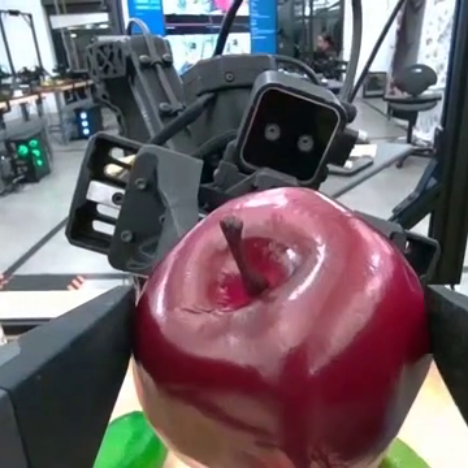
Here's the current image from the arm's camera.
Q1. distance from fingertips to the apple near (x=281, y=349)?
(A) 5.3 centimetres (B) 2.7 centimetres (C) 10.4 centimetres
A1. B

